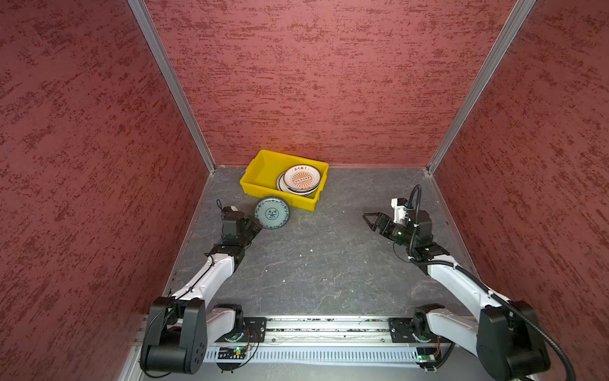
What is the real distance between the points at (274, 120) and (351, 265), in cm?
71.5
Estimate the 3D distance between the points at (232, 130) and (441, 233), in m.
1.068
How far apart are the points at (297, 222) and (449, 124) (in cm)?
84.8
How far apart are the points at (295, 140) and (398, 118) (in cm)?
49.4
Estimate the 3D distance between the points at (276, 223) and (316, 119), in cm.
49.9
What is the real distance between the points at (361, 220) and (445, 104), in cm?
62.9
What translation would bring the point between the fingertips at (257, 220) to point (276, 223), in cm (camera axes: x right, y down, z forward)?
7.0, 1.3, 2.1
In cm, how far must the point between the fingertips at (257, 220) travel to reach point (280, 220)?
9.2
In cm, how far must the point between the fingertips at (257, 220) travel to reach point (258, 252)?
13.8
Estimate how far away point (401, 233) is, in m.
0.729
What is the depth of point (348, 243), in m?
0.964
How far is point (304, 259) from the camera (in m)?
0.918
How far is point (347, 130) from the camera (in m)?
1.103
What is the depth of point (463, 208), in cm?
103.3
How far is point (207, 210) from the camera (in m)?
1.065
